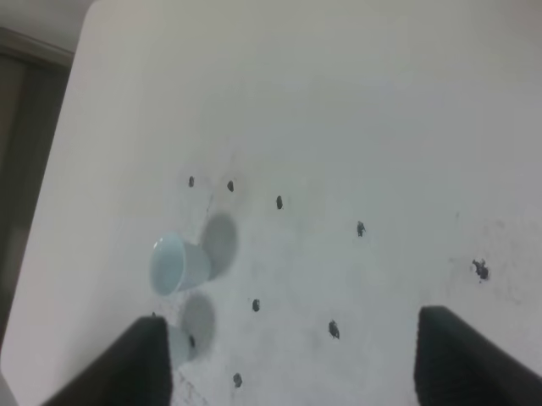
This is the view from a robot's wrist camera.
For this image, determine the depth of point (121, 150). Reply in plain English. The depth is 26.2 inches.
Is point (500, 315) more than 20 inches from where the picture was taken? no
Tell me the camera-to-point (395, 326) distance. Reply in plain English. It's 12.5 inches away.
